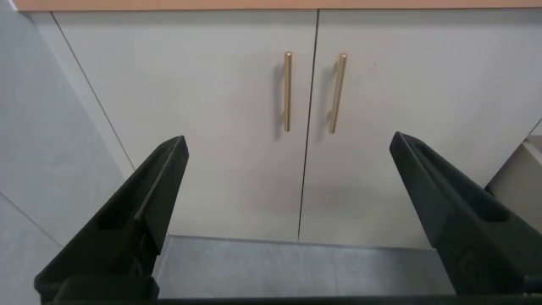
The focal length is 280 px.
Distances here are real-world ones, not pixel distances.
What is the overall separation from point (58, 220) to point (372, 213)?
0.651 m

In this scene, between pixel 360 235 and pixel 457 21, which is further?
pixel 360 235

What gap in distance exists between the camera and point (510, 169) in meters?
0.538

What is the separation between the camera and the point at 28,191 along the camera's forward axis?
420mm

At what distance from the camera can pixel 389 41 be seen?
0.382 metres

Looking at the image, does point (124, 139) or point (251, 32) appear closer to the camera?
point (251, 32)

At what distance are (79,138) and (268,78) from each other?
36.6cm

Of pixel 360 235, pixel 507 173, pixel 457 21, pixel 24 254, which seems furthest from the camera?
pixel 360 235

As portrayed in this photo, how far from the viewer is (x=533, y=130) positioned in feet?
1.565

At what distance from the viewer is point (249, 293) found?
812 mm

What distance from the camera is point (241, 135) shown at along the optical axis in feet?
1.705

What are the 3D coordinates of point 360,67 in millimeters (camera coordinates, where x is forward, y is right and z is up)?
(412, 135, 131)

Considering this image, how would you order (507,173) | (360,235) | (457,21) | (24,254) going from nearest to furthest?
(457,21), (24,254), (507,173), (360,235)

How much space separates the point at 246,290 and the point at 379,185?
507 mm

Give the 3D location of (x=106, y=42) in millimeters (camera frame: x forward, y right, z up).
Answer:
(409, -245, 167)

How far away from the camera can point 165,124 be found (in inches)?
20.21

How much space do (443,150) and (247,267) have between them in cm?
64.0

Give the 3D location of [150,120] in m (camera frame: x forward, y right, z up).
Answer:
(0.507, -0.221, 0.063)

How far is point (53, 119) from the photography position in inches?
17.70

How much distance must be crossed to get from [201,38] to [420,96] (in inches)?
13.79

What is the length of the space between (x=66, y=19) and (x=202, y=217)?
505 millimetres

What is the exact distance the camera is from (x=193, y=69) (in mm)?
429

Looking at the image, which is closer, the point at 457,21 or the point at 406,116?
the point at 457,21
